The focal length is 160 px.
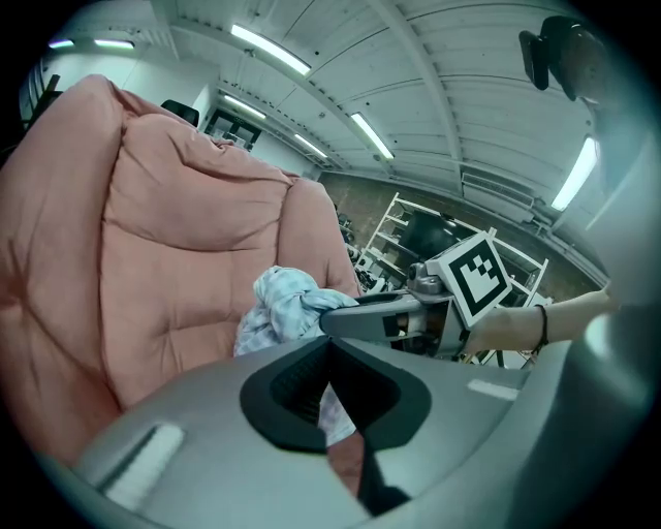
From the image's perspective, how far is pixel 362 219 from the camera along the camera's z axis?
171.88 inches

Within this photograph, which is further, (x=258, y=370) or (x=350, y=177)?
(x=350, y=177)

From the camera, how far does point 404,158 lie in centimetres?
304.8

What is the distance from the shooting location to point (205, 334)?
0.226 meters

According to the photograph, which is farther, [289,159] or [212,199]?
[289,159]

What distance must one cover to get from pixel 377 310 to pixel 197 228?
306mm

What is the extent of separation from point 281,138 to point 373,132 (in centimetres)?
346.8

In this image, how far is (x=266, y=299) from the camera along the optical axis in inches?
5.99

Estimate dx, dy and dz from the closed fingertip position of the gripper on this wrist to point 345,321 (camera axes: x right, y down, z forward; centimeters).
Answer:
(0.6, 0.3, 2.9)

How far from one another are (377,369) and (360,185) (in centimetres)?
518.9

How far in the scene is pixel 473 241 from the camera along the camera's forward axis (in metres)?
0.112

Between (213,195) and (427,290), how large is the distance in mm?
347

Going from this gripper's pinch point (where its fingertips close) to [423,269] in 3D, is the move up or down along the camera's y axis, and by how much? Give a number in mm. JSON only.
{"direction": "up", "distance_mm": 44}

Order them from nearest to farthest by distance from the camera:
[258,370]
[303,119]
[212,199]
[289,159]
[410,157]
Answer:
[258,370], [212,199], [410,157], [303,119], [289,159]

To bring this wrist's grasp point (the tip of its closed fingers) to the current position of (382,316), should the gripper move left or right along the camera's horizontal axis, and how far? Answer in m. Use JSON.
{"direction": "right", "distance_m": 0.039}

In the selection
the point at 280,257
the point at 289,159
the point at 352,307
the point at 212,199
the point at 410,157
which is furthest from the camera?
the point at 289,159

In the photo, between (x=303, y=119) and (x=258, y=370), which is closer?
(x=258, y=370)

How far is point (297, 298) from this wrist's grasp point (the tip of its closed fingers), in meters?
0.058

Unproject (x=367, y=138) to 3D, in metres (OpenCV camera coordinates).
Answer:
(0.817, -2.682, 2.864)

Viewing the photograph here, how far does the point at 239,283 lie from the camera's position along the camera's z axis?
0.290 meters

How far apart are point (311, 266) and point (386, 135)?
3.716 metres

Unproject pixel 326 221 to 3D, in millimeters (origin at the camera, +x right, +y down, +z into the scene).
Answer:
(-8, -106, 414)

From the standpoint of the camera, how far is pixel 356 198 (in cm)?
457.9

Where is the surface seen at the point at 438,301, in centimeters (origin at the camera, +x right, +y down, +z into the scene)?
(9.1, 3.4, 11.4)

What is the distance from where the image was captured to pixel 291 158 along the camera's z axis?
4.555 meters

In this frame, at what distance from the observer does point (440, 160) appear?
93.21 inches

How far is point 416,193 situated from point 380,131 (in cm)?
173.0
